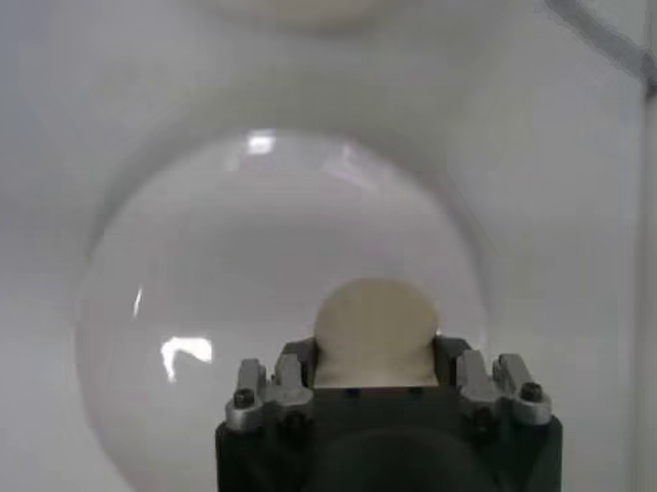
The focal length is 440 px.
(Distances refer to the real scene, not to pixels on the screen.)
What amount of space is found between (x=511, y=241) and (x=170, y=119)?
1.010ft

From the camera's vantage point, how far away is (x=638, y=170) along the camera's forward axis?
1.269ft

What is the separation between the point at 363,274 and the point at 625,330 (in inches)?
9.81

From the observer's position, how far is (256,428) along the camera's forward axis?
0.477 ft

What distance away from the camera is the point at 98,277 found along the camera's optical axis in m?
0.341

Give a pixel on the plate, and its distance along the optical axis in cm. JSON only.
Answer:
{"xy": [202, 308], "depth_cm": 36.2}

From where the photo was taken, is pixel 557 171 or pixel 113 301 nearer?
pixel 113 301

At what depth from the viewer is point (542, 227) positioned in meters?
0.381

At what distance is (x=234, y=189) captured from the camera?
0.356 metres

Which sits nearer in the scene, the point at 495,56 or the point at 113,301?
the point at 113,301

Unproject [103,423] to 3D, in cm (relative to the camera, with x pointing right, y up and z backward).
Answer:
(-17.2, -13.7, -35.0)

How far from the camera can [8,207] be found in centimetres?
36.5

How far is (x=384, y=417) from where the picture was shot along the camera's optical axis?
148 millimetres

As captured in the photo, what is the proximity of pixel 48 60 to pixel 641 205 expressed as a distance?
526 mm

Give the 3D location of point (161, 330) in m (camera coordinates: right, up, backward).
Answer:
(-0.131, -0.067, -0.358)

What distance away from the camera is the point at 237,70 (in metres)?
0.378

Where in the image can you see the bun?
(375, 328)

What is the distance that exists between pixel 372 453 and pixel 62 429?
13.00 inches
